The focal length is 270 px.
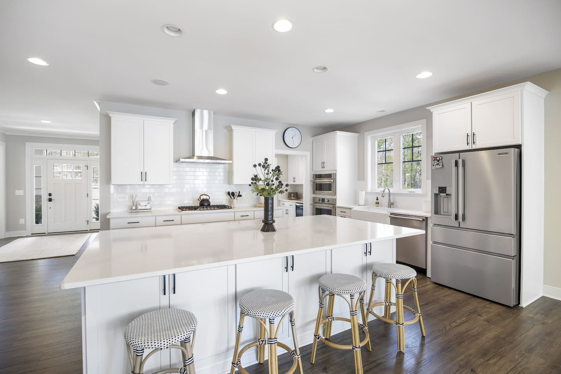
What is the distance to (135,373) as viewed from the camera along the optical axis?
132 centimetres

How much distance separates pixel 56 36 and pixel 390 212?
447 centimetres

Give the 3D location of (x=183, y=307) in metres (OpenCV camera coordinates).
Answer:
(-0.63, 0.78, 1.72)

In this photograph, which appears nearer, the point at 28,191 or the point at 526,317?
the point at 526,317

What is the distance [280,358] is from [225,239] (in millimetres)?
1009

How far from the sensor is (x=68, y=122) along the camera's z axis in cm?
559

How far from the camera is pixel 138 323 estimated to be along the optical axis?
55.3 inches

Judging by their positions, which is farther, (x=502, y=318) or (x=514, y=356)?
(x=502, y=318)

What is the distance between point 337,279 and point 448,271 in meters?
2.21

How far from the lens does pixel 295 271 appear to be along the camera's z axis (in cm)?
216

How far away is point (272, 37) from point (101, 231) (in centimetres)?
237

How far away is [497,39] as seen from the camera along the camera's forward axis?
231cm

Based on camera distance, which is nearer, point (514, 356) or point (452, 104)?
point (514, 356)

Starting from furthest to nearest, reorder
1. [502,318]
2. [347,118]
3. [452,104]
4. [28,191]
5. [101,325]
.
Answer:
[28,191] > [347,118] > [452,104] > [502,318] > [101,325]

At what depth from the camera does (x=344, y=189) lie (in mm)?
5434

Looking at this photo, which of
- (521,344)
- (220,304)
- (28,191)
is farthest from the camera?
(28,191)

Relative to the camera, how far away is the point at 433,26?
2119 millimetres

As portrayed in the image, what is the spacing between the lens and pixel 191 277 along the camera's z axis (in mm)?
1748

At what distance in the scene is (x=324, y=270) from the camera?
7.52 feet

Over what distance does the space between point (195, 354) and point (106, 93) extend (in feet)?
11.8

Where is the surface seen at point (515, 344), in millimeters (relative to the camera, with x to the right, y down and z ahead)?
(1960, 1313, 2219)

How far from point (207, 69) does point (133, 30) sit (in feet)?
2.87

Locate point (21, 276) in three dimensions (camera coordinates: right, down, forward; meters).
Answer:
(-3.80, 1.31, 3.90)
